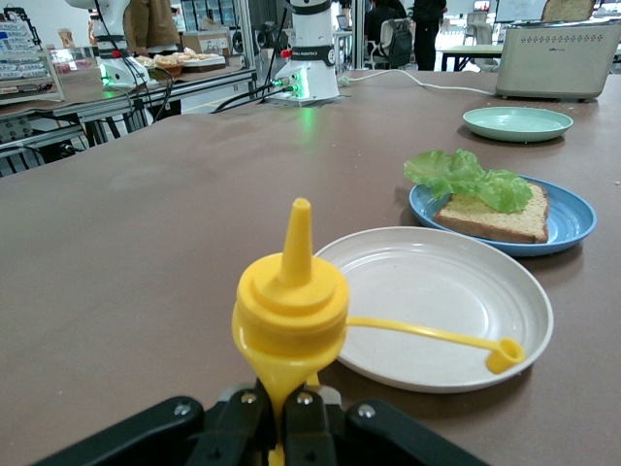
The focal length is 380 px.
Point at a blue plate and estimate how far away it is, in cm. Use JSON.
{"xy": [572, 218], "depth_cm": 42.5}
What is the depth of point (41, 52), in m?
1.34
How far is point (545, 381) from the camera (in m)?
0.26
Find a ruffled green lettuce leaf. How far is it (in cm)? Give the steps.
Position in the image: (458, 174)
Edge pixels: (404, 165), (530, 190)
Apparent span = sqrt((530 - 404)**2 + (190 - 165)**2) = 128 px
Physical span ~ 16.0 cm
Depth = focal length * physical span / apparent span = 380 * 16.0 / 128 = 47.5 cm
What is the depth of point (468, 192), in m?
0.42
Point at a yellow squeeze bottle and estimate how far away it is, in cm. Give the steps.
Position in the image: (289, 311)
Edge pixels: (234, 338), (347, 285)
Apparent span = sqrt((347 - 234)**2 + (338 - 285)**2) = 125 px
Physical span ~ 4.4 cm
Depth = focal length * physical span / apparent span = 380 * 4.4 / 125 = 13.4 cm
